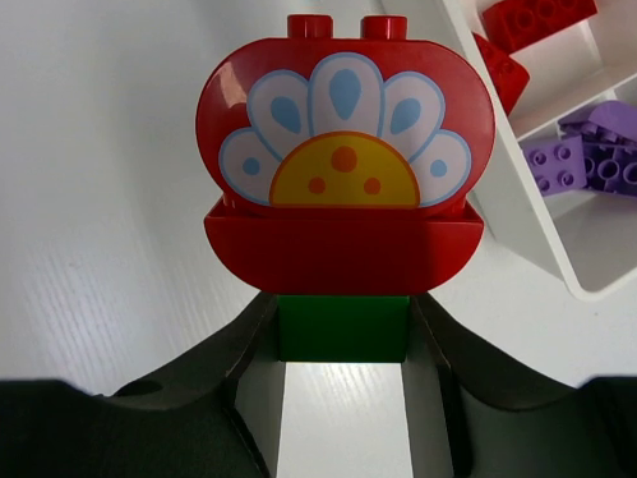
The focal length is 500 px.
At what distance from the camera does the long white tray near (631, 258) appear, in cm?
Answer:
Approx. 25.9 centimetres.
What is the true 3D distance from the small green brick near (344, 329) to the white worktop near (63, 162), in cm?
Answer:
Approx. 24.2 centimetres.
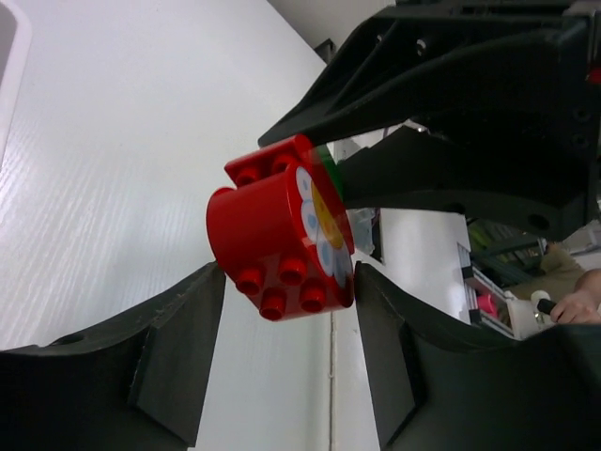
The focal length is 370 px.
At what distance from the camera does the red flower brick near (272, 234) appear, in cm?
Answer:
Approx. 11.6 centimetres.
What is the true 3D distance from the point at (23, 230) to the red flower brick near (272, 234), in cm?
Answer:
Approx. 21.3 centimetres.
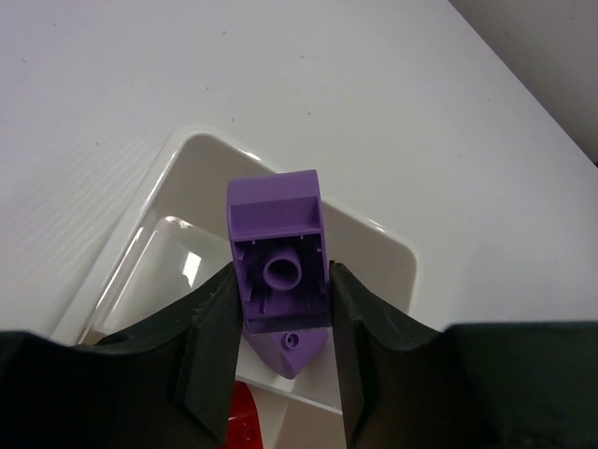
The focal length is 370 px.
At what distance from the camera does the point at (480, 292) appear, in cm?
Answer:
Approx. 34.9 centimetres.
What is the true 3D distance from the tray near (369, 227) to the purple brick near (276, 210), in cm?
Answer:
Approx. 7.5 centimetres.
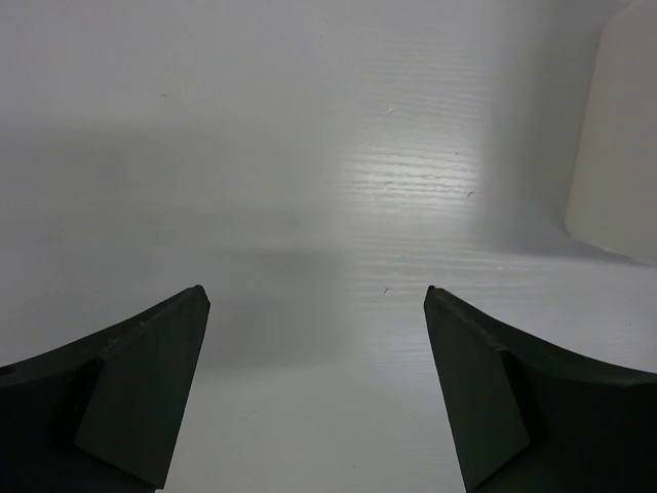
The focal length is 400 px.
At what distance from the camera does the tray near (621, 144) appear, in cm?
Answer:
Approx. 20.3 centimetres.
What is the true 3D distance from the tray near (621, 144) to the point at (76, 137), in cm?
Answer:
Approx. 27.7 centimetres.
